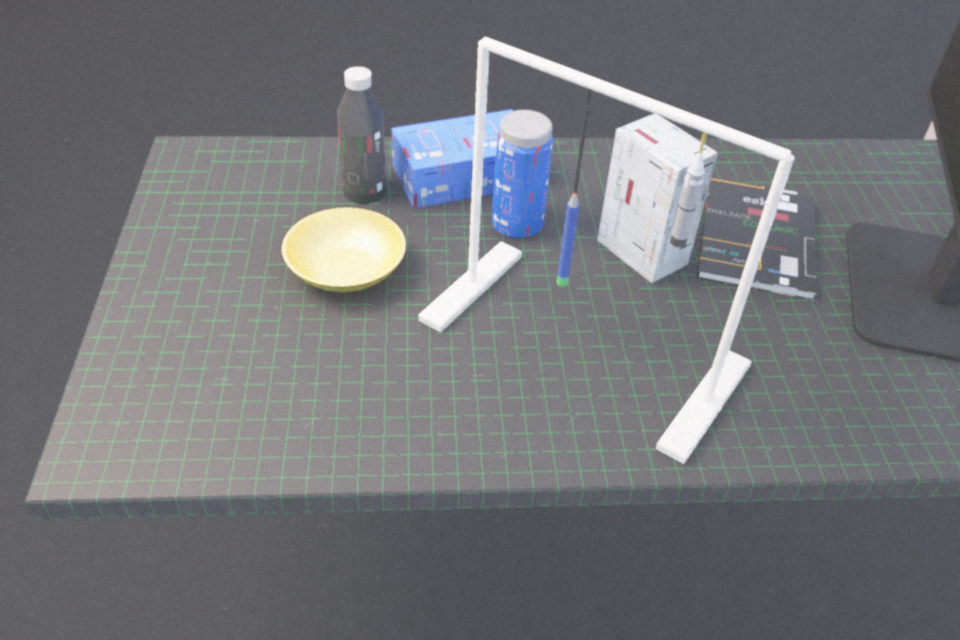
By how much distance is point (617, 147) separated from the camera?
1.008 meters

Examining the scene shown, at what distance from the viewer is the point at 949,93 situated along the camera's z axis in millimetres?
1099

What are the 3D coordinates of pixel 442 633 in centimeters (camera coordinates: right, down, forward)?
(-6.2, 51.8, 148.7)

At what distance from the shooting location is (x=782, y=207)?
1.155 m

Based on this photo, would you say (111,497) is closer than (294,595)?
Yes

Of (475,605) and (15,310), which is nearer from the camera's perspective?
(475,605)

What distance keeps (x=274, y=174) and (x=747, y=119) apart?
1896mm

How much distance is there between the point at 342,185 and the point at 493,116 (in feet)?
0.726

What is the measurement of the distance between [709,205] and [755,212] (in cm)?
5.8

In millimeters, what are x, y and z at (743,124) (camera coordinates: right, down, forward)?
(781, -580, 2668)

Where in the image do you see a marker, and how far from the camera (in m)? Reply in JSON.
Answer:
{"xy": [688, 202], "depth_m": 0.782}

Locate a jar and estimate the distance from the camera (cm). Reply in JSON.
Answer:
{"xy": [521, 173], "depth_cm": 103.1}

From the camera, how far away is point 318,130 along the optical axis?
2547mm

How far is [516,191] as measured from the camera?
41.30 inches

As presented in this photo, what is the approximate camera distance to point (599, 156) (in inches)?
48.82

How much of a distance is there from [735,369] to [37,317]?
1608mm

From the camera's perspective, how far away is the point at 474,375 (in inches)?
36.95

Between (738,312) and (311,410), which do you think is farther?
(311,410)

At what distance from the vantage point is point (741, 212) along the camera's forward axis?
114.3 centimetres
